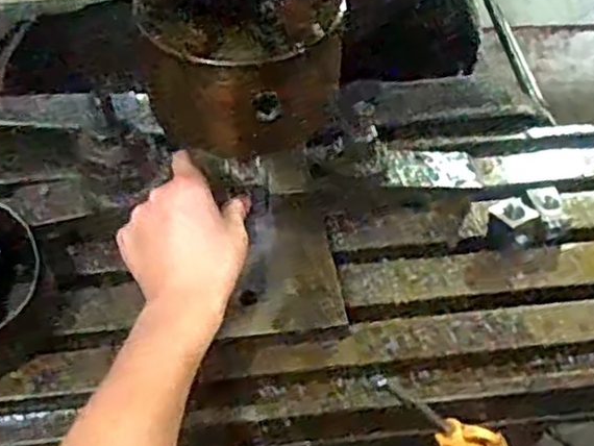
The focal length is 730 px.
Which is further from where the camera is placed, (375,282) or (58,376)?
(375,282)

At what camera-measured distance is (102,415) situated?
0.358 meters

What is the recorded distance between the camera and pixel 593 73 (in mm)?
2007

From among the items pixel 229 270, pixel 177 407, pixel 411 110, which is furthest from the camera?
pixel 411 110

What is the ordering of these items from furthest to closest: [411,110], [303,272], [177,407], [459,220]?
[411,110] > [459,220] > [303,272] > [177,407]

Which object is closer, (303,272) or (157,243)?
(157,243)

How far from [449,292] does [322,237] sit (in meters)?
0.099

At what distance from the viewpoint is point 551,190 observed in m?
0.568

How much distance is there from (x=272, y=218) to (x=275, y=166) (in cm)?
4.0

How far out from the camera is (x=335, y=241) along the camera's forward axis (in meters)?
0.551

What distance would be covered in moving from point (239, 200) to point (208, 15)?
161mm

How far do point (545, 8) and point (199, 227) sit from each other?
1.654 metres

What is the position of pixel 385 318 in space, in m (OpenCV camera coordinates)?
(0.062, 0.067, 0.526)

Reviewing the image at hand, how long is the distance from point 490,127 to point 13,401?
0.449m

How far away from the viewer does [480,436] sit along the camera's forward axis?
1.585ft

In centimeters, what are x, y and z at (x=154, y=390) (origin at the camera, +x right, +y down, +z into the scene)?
(-7.2, 8.4, 37.1)

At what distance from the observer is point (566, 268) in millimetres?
557

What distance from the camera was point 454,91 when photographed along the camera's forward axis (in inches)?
25.87

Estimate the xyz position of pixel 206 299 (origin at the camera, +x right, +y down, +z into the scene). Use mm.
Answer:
(-54, 45, 434)

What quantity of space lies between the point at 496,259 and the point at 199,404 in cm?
24.1

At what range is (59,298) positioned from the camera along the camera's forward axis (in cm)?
51.3

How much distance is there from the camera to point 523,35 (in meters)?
1.915

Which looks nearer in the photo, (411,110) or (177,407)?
(177,407)
